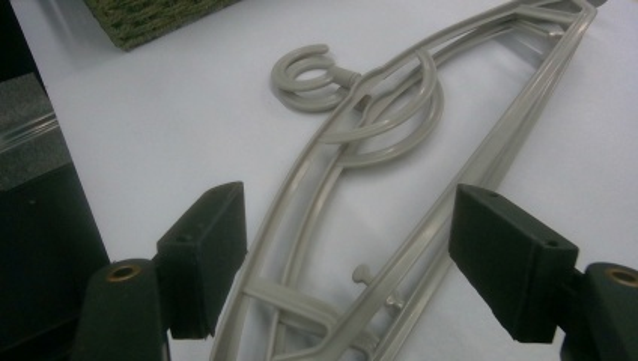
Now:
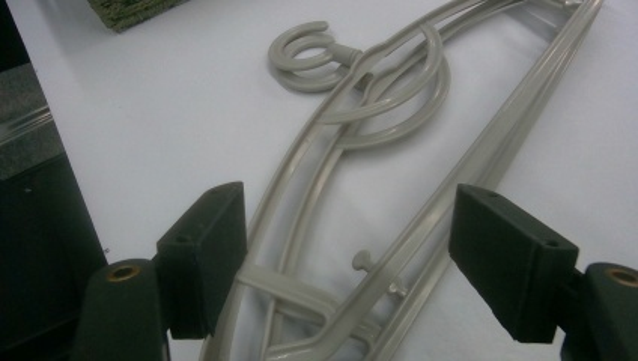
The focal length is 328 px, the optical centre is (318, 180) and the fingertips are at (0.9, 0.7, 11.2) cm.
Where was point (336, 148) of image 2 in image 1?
[336, 166]
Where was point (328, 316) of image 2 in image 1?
[329, 327]
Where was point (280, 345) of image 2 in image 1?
[284, 354]
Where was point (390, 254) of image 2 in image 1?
[389, 267]
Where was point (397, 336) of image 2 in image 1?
[395, 346]
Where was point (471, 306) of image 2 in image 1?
[464, 317]
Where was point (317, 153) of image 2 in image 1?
[318, 171]
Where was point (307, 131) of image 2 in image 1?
[309, 150]
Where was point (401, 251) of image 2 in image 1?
[399, 264]
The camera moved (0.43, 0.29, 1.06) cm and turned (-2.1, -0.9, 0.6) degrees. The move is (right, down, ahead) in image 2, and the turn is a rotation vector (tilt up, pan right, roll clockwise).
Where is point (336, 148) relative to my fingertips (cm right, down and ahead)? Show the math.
Same point in image 1: (336, 166)
Lens distortion: small
With the camera's turn undone = (336, 166) rotated by (2.1, 0.9, -0.6) degrees = (341, 154)
Disparity in y = 154 - 148 = 6 px, too small to triangulate
Estimated depth ≈ 21.2 cm
Right of the camera = (x - centre x) × depth / focal length = (336 - 318) × 21.2 / 328 = 1.2 cm
Down from the camera = (y - centre y) × depth / focal length = (148 - 180) × 21.2 / 328 = -2.1 cm
Offset = (right, down, depth) - fingertips = (1.2, -2.1, 21.2) - (0.9, 0.7, 11.2) = (0.3, -2.8, 10.0) cm
Would closing now pinch that exact spot? no
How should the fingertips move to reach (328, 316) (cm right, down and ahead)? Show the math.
Same point in image 1: (329, 327)
Lens distortion: small
With the camera's turn undone = (329, 327) rotated by (2.1, 0.9, -0.6) degrees = (335, 313)
Disparity in x = 335 - 328 = 7 px, too small to triangulate
Estimated depth ≈ 15.4 cm
Right of the camera = (x - centre x) × depth / focal length = (328 - 318) × 15.4 / 328 = 0.5 cm
Down from the camera = (y - centre y) × depth / focal length = (316 - 180) × 15.4 / 328 = 6.4 cm
Offset = (right, down, depth) - fingertips = (0.5, 6.4, 15.4) - (0.9, 0.7, 11.2) = (-0.4, 5.7, 4.2) cm
Would closing now pinch that exact spot? no
